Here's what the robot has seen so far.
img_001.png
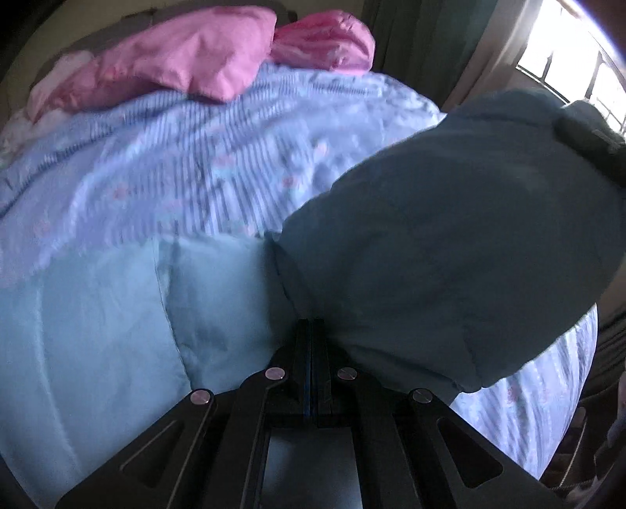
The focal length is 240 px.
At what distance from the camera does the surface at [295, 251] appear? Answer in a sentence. The distance between the lens and the surface at [295, 251] is 0.127 metres.
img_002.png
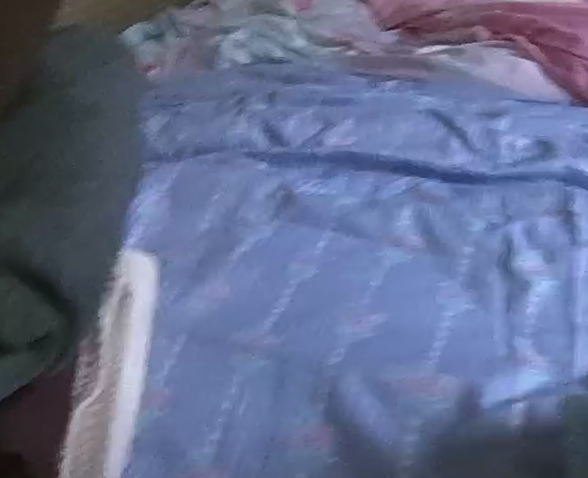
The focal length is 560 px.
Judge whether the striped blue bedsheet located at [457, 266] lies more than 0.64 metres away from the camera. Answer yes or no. No
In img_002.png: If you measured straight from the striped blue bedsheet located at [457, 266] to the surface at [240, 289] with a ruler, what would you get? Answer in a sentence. The distance separating the striped blue bedsheet located at [457, 266] and the surface at [240, 289] is roughly 0.146 metres.
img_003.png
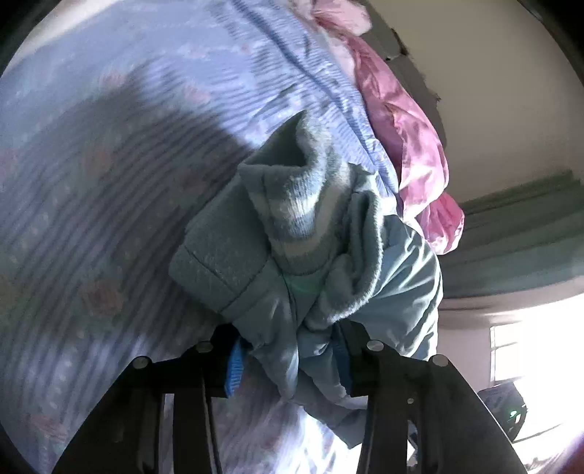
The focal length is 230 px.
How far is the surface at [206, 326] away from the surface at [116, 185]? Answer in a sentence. The distance from the surface at [206, 326] to the surface at [116, 185] is 0.093 metres.
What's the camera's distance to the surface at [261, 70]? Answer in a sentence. The distance between the camera and the surface at [261, 70] comes out to 0.192 metres.
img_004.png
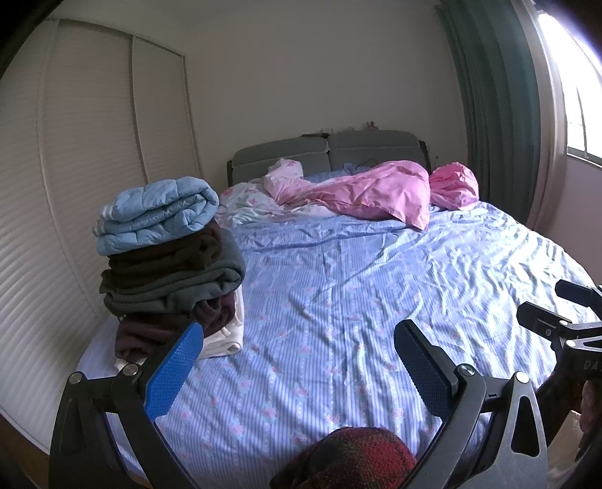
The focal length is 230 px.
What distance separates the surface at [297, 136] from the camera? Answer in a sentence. The surface at [297, 136] is at a depth of 2.054 metres.
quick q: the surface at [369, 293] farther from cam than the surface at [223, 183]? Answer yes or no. No
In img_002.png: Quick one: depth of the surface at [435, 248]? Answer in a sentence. Looking through the camera, the surface at [435, 248] is about 0.385 metres away.
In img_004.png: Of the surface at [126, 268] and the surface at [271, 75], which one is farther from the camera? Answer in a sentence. Measured from the camera, the farther of the surface at [271, 75] and the surface at [126, 268] is the surface at [271, 75].
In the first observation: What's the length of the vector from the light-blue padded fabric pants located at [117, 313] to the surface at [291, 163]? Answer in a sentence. Measured point to point, the light-blue padded fabric pants located at [117, 313] and the surface at [291, 163] are 0.186 metres apart.
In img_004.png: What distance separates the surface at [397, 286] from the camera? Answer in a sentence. In camera coordinates, the surface at [397, 286] has a depth of 0.516 metres.
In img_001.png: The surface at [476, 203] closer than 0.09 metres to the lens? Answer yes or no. Yes
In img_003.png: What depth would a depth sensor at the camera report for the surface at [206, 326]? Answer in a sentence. From where the picture was taken, the surface at [206, 326] is about 0.116 metres away.
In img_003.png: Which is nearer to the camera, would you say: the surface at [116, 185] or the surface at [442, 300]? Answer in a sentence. Depth-wise, of the surface at [116, 185] and the surface at [442, 300], the nearer is the surface at [116, 185].
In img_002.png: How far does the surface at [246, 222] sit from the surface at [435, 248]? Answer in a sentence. The distance of the surface at [435, 248] from the surface at [246, 222] is about 0.143 metres.
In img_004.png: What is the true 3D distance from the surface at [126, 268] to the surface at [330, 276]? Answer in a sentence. The estimated distance from the surface at [330, 276] to the surface at [126, 268] is 0.480 metres.
